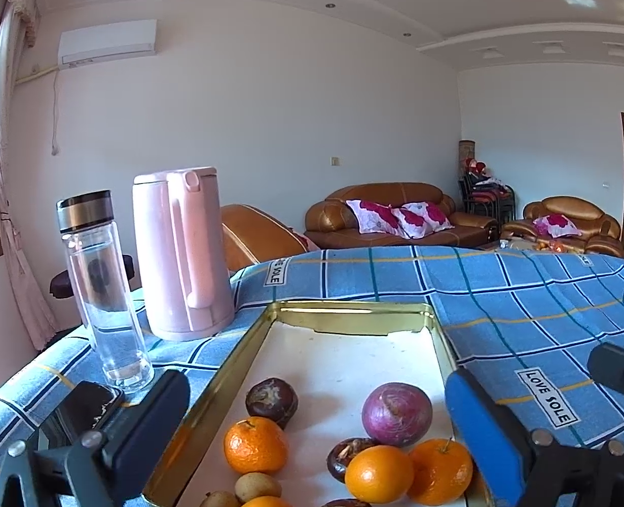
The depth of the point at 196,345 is 36.5 cm.
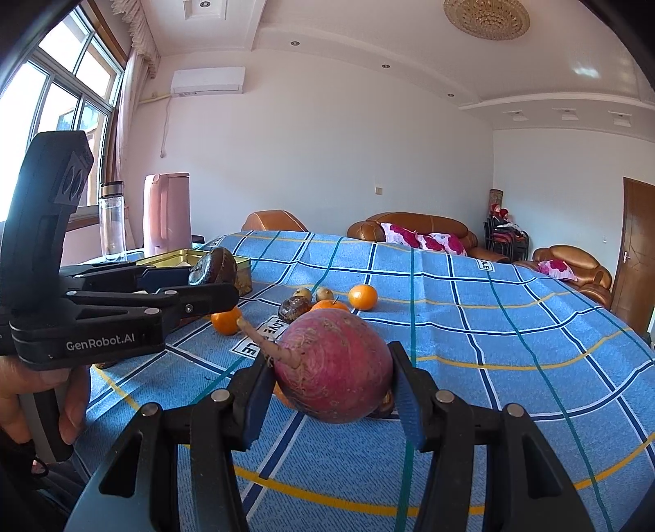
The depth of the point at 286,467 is 11.7 cm.
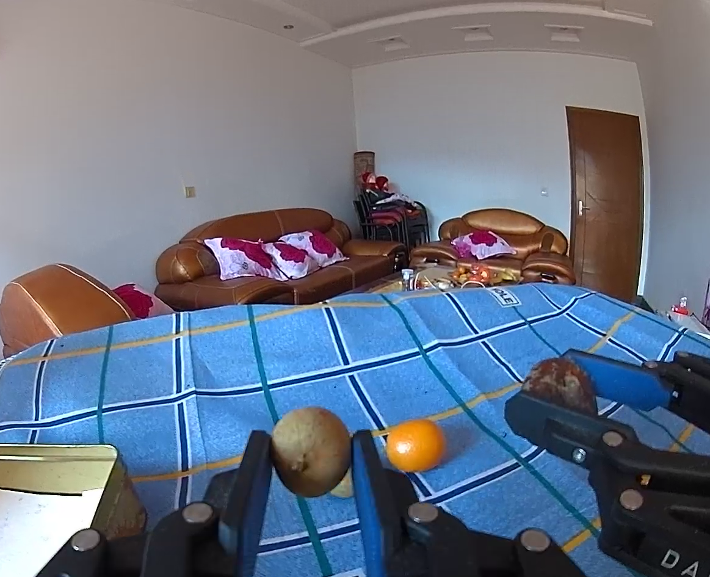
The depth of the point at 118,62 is 194.5 cm.
